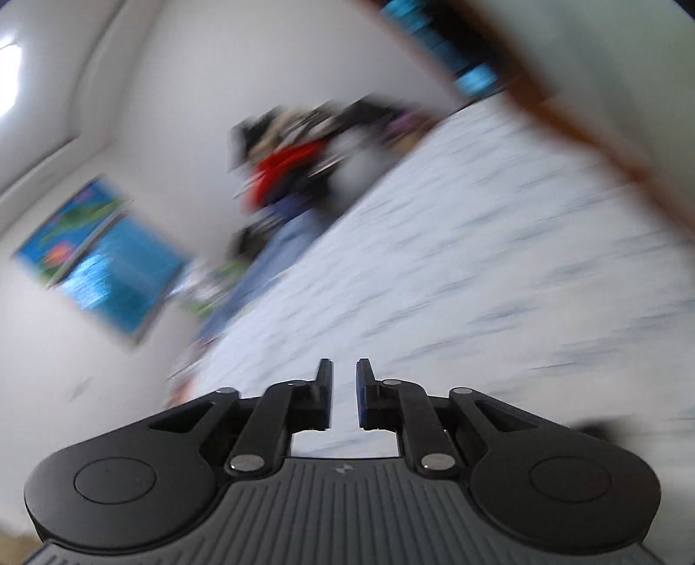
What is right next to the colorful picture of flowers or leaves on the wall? A blue panel
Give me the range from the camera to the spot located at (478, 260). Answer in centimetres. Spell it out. Twenty-eight centimetres
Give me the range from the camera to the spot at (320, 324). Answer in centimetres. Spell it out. Fifty-two centimetres
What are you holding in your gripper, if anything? Nothing, the gripper is empty
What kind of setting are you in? Indoors, in a room with white walls
